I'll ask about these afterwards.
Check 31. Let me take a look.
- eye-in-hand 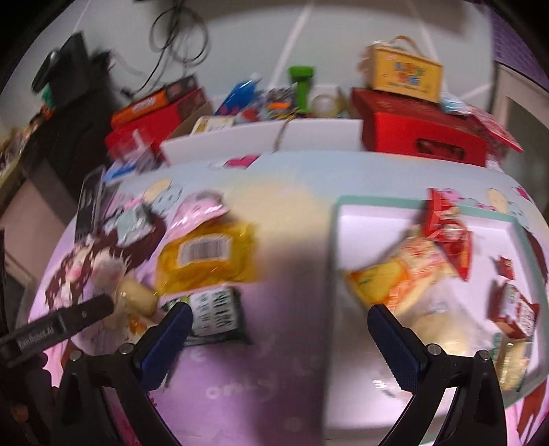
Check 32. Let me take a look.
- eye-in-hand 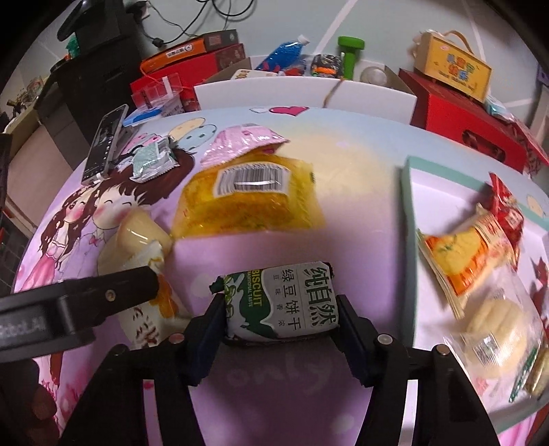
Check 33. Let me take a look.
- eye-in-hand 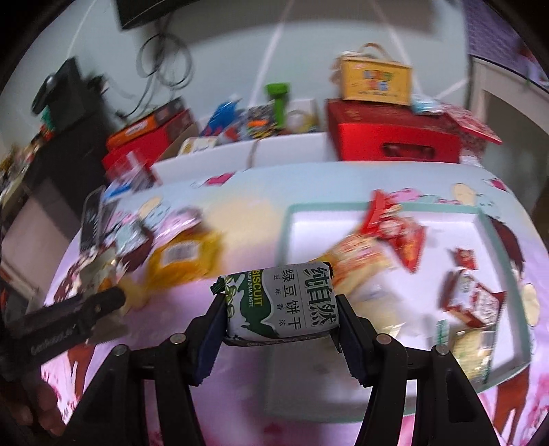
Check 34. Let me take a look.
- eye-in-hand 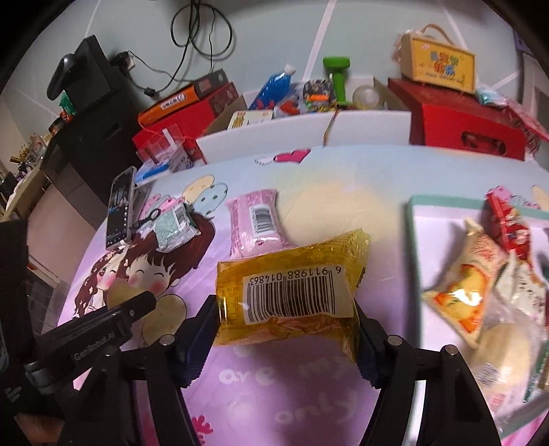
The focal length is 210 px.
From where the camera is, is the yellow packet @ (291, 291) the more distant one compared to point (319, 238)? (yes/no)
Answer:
No
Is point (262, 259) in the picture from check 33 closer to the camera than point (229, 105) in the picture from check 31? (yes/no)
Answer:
Yes
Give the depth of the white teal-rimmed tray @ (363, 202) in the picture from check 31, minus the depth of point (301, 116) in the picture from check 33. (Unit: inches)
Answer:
-8.2 inches
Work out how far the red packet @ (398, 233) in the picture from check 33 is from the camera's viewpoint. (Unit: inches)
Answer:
7.7 inches
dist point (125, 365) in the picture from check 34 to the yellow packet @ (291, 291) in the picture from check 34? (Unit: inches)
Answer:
3.2 inches
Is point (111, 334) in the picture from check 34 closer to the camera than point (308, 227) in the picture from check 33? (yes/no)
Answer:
Yes
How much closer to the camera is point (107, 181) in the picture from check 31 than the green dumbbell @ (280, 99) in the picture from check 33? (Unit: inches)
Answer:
4.2 inches
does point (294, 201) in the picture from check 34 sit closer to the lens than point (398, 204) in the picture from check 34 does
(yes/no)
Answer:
No
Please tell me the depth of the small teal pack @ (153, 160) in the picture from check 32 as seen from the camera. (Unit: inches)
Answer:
7.7 inches
